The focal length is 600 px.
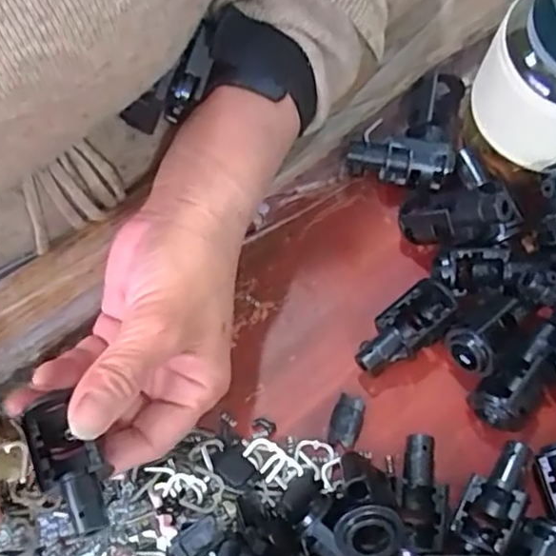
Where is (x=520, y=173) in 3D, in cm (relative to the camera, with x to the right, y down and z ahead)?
(12.2, -4.9, 31.6)

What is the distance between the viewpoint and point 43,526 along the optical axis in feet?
0.840

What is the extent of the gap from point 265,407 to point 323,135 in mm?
146

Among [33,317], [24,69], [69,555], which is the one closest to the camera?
[24,69]

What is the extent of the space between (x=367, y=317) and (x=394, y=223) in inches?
2.18

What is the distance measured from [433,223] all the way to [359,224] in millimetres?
46

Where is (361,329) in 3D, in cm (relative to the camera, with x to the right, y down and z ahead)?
(4.1, 2.8, 29.9)

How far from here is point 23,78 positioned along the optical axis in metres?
0.195

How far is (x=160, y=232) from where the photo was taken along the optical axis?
243 mm

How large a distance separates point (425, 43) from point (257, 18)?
123 millimetres

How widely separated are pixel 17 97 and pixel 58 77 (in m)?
0.015

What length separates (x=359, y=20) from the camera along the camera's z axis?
28.6cm

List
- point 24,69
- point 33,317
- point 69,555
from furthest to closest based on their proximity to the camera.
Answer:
1. point 33,317
2. point 69,555
3. point 24,69

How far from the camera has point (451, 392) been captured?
29.0 centimetres

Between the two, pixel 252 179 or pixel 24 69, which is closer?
pixel 24 69

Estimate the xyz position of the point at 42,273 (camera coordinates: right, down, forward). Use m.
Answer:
(-0.115, 0.000, 0.292)

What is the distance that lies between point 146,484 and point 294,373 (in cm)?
8.8

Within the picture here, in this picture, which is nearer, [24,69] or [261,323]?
[24,69]

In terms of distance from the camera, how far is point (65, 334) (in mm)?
285

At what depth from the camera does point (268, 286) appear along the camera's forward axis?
1.022ft

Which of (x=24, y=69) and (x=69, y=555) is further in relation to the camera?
(x=69, y=555)

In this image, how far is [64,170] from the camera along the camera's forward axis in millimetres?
272

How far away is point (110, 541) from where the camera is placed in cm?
24.6
